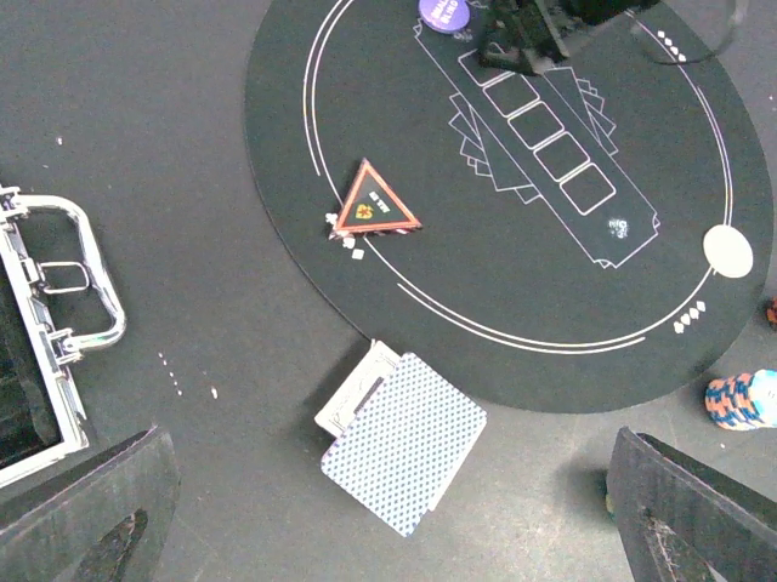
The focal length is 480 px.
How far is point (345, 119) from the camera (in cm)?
37.2
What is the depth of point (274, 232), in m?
0.336
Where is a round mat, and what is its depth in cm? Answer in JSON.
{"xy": [364, 109], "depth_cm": 37.8}
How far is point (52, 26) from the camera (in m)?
0.343
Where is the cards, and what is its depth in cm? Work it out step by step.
Location: (404, 458)
Endpoints: (361, 503), (453, 387)
Apparent span = sqrt((453 - 361)^2 + (503 - 387)^2) = 148 px
Real span: about 8.7 cm
Distance = focal length * real span / apparent span = 480 * 8.7 / 148 = 28.2 cm
